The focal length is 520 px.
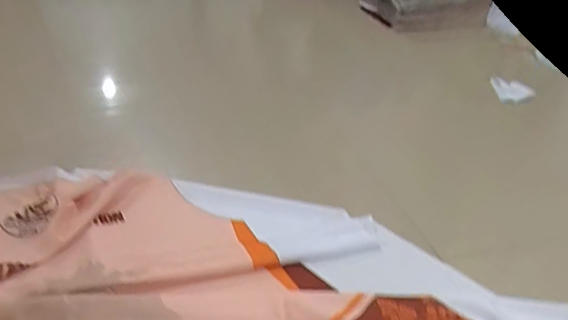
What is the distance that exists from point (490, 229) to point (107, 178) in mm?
1490

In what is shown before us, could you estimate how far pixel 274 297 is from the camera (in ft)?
1.737

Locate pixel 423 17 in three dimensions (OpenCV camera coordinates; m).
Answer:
(0.388, -0.394, 1.431)

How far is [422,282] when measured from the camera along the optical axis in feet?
1.987

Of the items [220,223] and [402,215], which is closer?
[220,223]

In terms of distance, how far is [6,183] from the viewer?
0.670 m

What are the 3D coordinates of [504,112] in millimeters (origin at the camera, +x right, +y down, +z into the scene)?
(766, -166, 1794)

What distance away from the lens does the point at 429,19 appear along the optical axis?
4.748ft

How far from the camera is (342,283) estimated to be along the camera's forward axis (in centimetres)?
62.7

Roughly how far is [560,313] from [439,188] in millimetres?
1578

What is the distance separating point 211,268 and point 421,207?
1737 mm

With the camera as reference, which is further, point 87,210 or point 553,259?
point 553,259

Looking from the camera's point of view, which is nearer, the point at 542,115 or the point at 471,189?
the point at 542,115

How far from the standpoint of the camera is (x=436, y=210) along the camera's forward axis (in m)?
2.142

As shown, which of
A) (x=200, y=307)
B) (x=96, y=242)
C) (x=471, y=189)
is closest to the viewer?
(x=200, y=307)

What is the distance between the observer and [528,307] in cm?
55.9

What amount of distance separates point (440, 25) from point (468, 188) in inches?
29.83

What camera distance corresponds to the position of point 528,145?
1741 millimetres

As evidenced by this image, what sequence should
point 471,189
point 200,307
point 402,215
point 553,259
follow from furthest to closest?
point 402,215, point 471,189, point 553,259, point 200,307

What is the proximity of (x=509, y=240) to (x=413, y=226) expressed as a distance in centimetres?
50.1

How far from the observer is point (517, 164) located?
179.2cm

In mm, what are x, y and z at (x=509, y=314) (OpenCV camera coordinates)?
(241, 165, 550)

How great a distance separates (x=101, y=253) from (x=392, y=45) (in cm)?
158.1
